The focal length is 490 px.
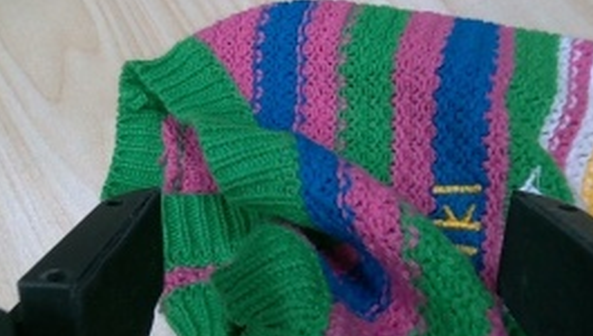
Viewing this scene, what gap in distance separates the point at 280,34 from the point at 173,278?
84 mm

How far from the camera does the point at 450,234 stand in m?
0.122

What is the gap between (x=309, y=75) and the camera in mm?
154

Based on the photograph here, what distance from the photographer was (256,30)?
0.161m

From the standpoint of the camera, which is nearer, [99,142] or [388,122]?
[388,122]

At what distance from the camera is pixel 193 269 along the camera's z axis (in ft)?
0.420

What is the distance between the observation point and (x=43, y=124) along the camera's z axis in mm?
176

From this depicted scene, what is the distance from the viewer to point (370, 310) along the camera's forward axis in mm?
100

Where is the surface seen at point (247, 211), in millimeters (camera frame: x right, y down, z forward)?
(-13, 12, 130)

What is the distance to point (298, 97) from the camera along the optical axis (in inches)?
6.06

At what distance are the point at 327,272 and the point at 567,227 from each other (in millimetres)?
49

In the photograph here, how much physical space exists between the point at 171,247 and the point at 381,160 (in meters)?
0.064

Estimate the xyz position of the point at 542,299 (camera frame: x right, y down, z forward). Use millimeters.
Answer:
(42, 22, 83)

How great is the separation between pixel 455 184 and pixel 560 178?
0.024m

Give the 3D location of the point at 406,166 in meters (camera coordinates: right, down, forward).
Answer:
(0.029, 0.000, 0.132)

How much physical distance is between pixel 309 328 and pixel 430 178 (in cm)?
5.5

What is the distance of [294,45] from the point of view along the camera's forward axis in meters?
0.157

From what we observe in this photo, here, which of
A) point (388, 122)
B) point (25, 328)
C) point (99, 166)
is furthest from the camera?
point (99, 166)

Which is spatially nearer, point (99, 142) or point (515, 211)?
point (515, 211)

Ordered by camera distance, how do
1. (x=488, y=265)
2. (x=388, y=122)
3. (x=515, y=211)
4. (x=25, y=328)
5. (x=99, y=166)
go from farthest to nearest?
(x=99, y=166) → (x=388, y=122) → (x=488, y=265) → (x=515, y=211) → (x=25, y=328)

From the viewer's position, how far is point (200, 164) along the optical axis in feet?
0.486

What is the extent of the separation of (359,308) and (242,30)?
0.333 feet

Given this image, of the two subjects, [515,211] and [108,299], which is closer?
[108,299]
